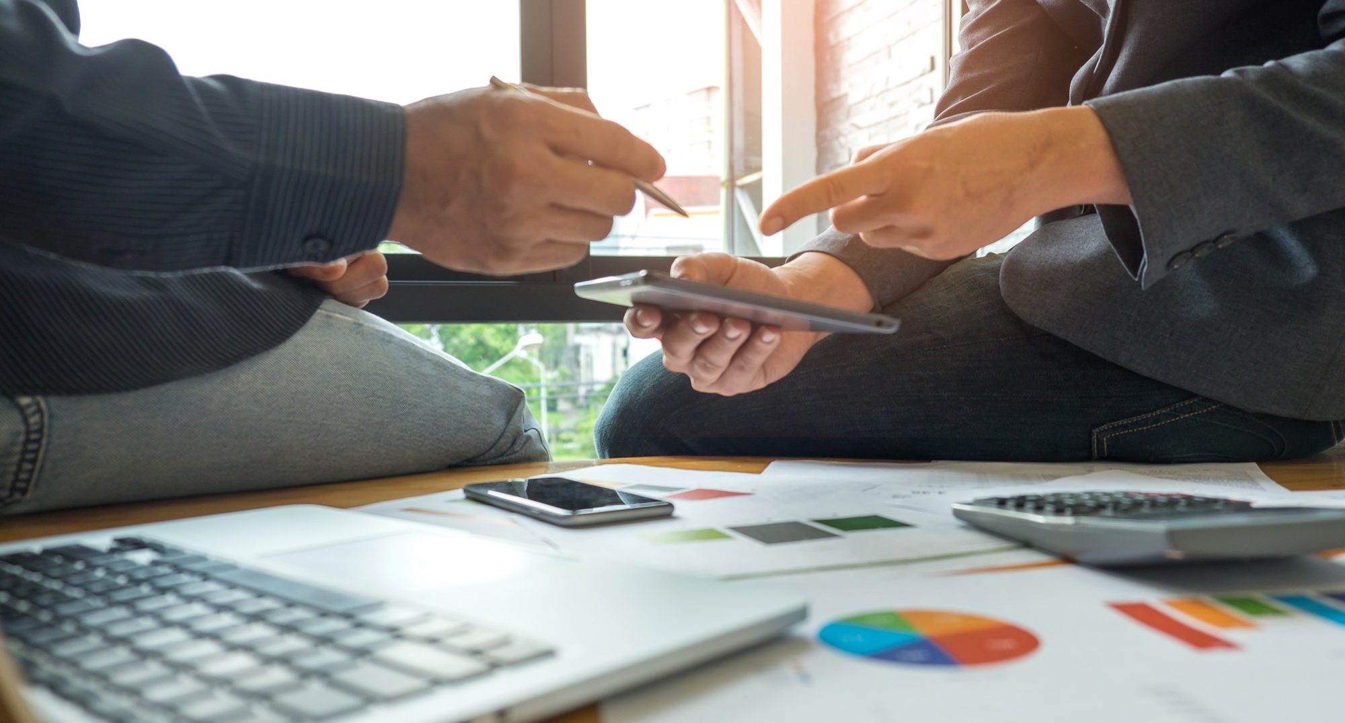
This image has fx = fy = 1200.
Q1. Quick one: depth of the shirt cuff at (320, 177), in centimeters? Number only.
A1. 62.1

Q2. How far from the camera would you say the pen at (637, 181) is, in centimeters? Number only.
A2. 63.9

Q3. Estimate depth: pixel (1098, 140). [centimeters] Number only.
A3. 68.4

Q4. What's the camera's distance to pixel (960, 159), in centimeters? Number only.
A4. 65.9

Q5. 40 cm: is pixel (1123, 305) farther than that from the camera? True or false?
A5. True

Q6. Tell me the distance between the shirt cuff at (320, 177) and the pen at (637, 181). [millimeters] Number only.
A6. 165

